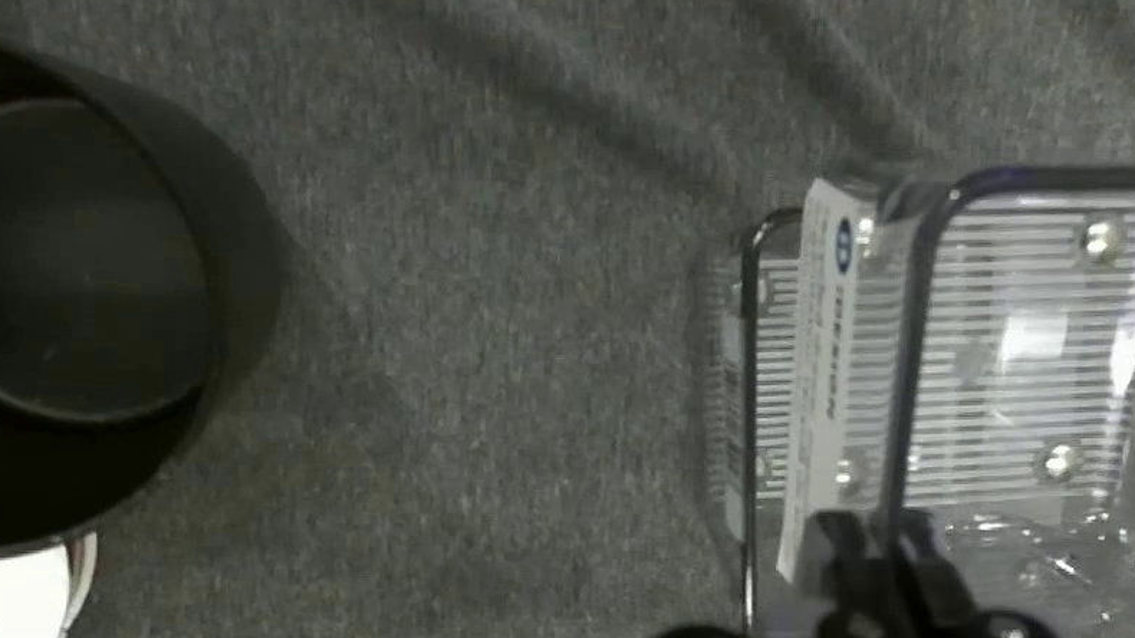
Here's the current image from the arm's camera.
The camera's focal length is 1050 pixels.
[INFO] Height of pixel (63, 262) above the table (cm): 1.9
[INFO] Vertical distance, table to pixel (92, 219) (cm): 1.7
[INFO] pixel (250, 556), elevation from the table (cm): 0.0
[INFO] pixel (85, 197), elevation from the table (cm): 1.7
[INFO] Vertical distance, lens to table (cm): 28.9
